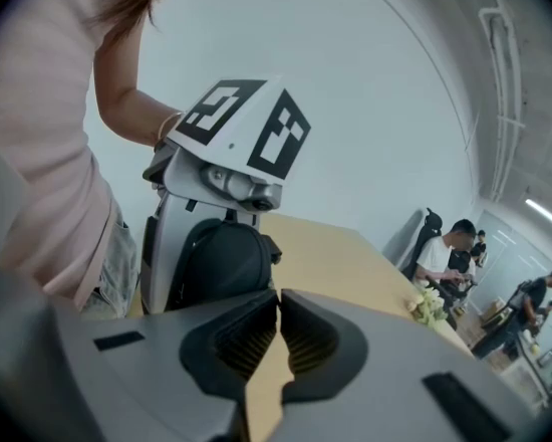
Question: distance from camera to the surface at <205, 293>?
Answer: 0.11 meters

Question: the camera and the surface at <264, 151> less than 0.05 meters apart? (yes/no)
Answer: No

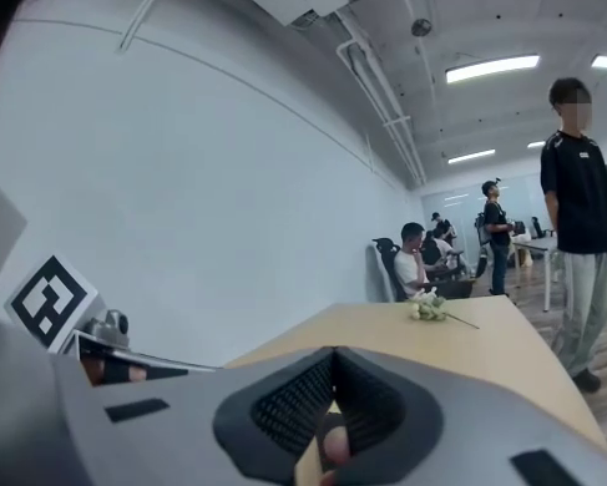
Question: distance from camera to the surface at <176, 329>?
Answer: 0.56 meters

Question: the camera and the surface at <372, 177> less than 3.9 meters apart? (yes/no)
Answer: Yes

